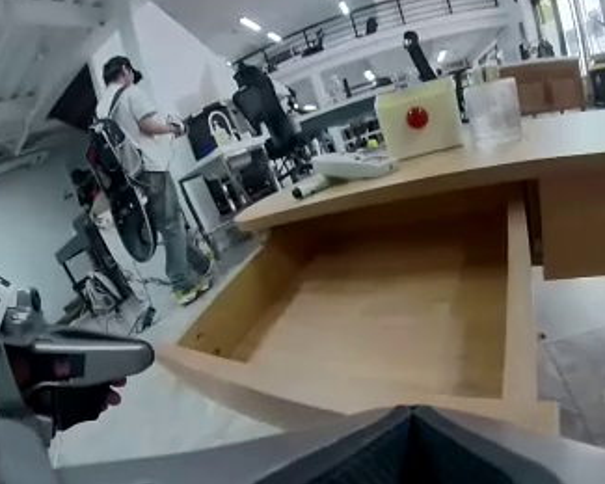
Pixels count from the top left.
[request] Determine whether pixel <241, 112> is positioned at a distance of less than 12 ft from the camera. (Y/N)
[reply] Y
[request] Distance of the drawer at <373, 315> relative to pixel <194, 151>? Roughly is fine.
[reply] About 10 ft
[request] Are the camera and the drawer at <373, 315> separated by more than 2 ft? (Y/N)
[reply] N
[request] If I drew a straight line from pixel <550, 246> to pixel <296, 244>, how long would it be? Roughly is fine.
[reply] About 1 ft
